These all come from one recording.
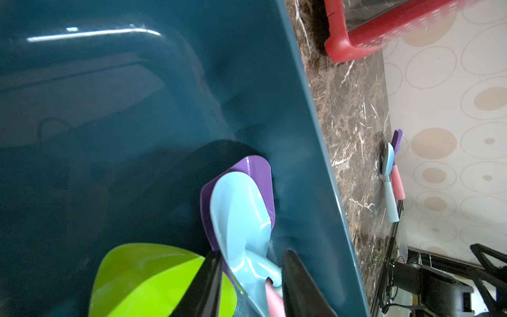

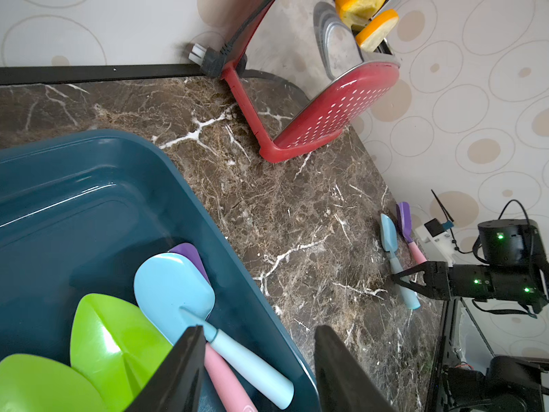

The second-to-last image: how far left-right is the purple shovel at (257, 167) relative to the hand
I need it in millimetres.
right 5
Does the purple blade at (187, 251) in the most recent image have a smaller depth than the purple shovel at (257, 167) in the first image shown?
No.
